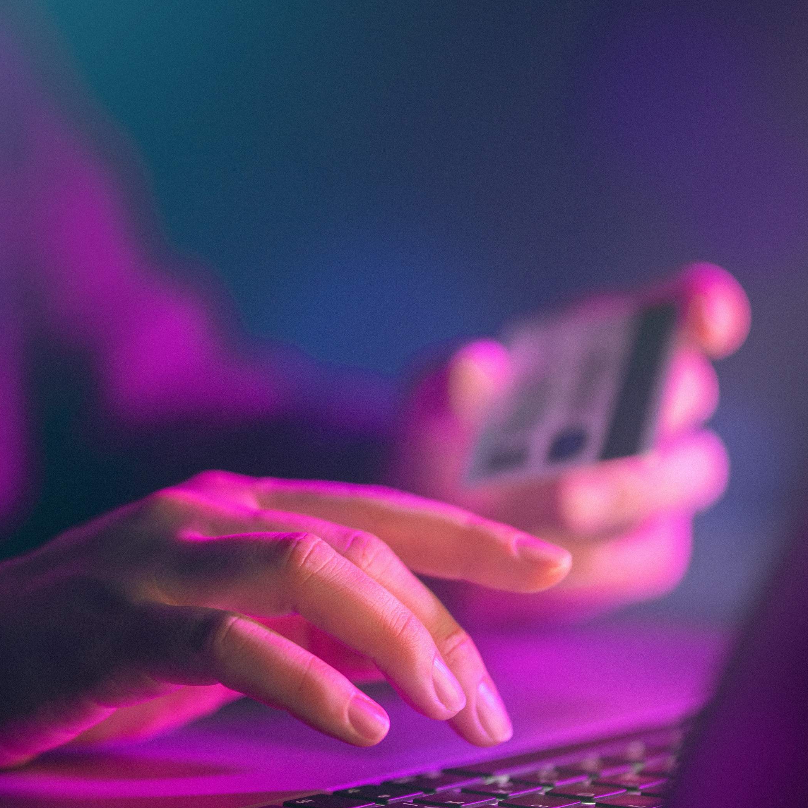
Give me the range from the camera to the credit card at (577, 392).
=> 390 mm
